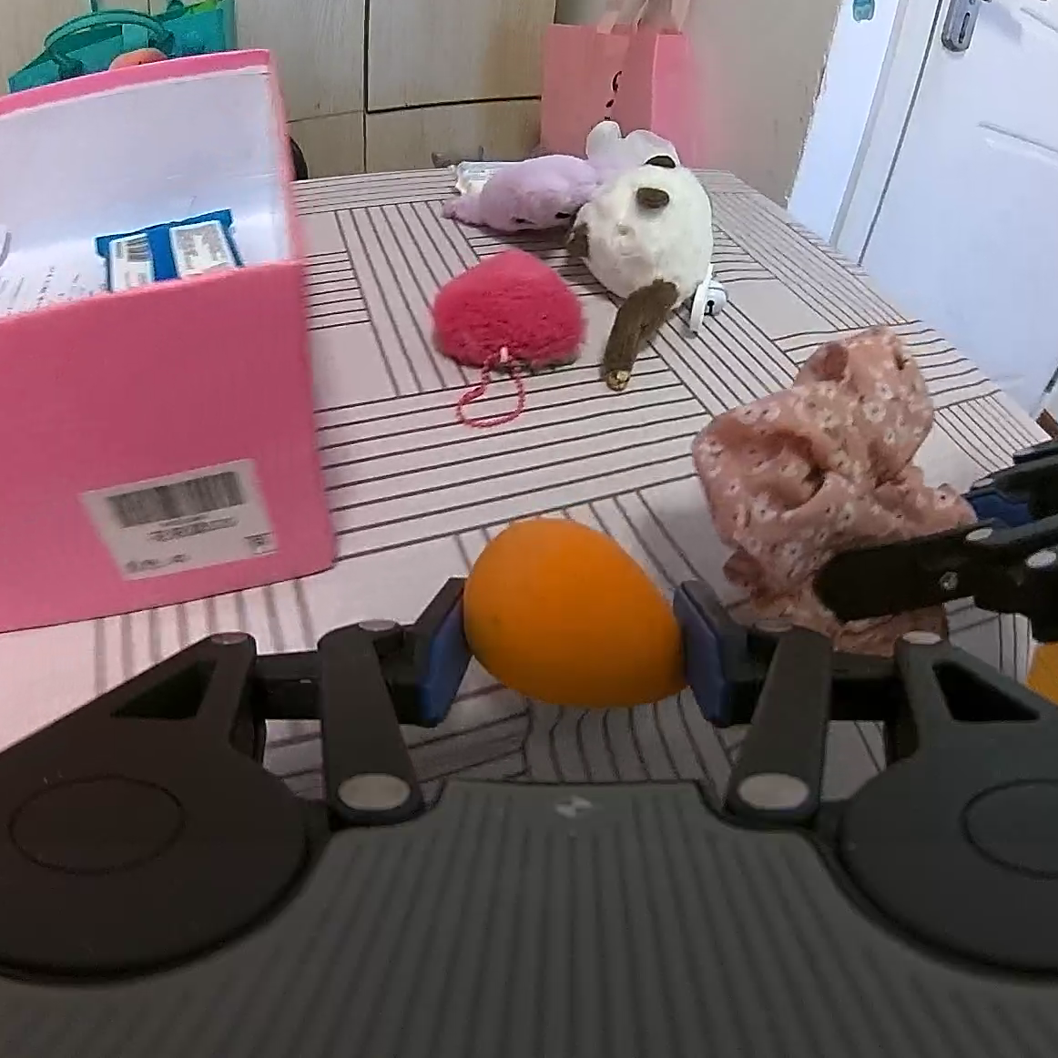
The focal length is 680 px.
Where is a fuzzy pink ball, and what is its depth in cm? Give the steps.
Location: (513, 303)
Edges: (432, 308), (580, 308)
Span in pixels = 580 - 432 = 148 px
Physical span: about 6.4 cm
Distance = focal length * physical span / span in pixels = 680 * 6.4 / 148 = 29.4 cm
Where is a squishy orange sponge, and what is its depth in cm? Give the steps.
Location: (568, 620)
Edges: (463, 613), (671, 613)
Span in pixels = 671 - 463 = 208 px
Physical span: about 4.3 cm
Distance = focal length * physical span / span in pixels = 680 * 4.3 / 208 = 14.1 cm
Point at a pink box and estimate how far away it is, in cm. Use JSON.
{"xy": [6, 460], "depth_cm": 12.4}
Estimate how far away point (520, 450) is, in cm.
26.2
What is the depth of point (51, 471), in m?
0.13
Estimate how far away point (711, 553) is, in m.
0.24
